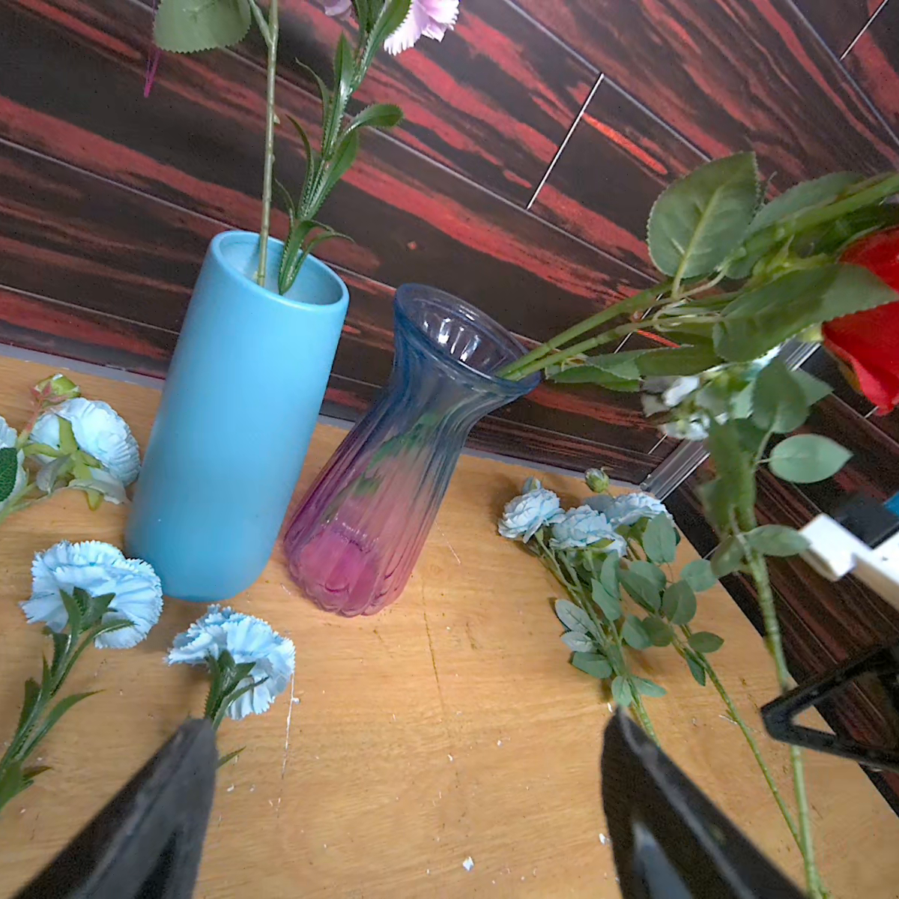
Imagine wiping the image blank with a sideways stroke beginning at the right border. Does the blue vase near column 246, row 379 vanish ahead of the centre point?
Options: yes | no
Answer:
no
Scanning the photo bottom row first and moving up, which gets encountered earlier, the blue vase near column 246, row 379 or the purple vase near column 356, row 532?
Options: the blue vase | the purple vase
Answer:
the purple vase
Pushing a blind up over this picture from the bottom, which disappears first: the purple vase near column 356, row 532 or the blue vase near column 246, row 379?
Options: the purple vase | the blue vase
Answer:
the purple vase
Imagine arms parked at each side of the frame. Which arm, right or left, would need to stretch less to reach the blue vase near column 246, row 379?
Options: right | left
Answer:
left
